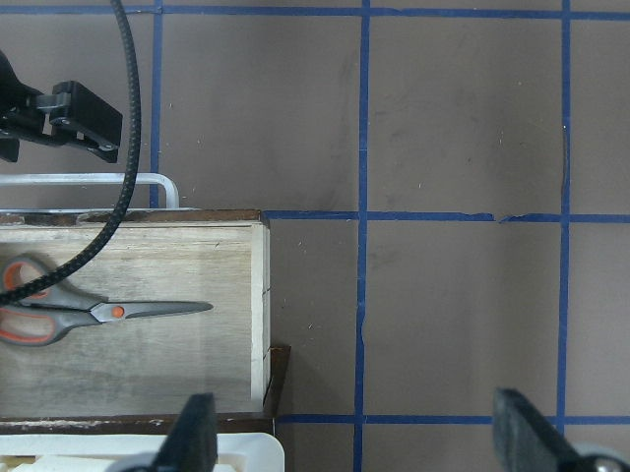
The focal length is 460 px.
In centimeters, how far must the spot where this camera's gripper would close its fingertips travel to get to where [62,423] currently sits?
26.5

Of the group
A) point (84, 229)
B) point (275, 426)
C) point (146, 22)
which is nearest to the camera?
point (275, 426)

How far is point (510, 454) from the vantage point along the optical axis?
0.133 meters

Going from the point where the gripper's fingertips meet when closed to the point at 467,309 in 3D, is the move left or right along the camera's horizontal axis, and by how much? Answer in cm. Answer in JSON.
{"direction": "right", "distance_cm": 16.5}

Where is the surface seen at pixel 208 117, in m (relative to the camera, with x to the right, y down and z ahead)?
(-0.126, -0.141, 0.535)

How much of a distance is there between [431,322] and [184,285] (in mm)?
288

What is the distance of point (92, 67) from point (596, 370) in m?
0.692

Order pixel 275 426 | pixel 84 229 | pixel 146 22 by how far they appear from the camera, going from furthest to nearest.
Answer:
pixel 146 22
pixel 84 229
pixel 275 426

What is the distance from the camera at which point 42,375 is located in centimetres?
40.7

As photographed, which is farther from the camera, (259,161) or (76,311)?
(259,161)

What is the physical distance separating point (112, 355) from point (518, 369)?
0.442 m

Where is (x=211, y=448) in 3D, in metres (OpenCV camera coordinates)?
(-0.032, 0.065, 0.141)

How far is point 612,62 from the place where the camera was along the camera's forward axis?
0.536 meters

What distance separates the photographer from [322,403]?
1.762 ft

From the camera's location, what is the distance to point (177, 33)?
53.4 centimetres

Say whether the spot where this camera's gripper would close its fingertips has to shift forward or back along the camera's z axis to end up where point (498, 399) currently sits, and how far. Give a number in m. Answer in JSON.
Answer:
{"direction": "back", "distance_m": 0.019}

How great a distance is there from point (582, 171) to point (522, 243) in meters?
0.110

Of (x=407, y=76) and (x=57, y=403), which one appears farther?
(x=407, y=76)

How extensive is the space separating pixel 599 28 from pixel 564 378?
0.416 meters

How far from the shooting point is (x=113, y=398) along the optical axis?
1.332ft

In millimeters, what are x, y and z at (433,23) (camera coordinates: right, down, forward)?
(137, -252, 535)

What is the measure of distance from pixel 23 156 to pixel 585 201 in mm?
663

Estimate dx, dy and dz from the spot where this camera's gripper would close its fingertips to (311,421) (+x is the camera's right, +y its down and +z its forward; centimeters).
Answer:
(-1.8, 15.8, 37.6)

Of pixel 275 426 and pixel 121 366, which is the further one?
pixel 121 366

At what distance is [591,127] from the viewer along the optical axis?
1.759 feet

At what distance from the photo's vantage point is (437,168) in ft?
1.758

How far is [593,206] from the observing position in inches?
21.12
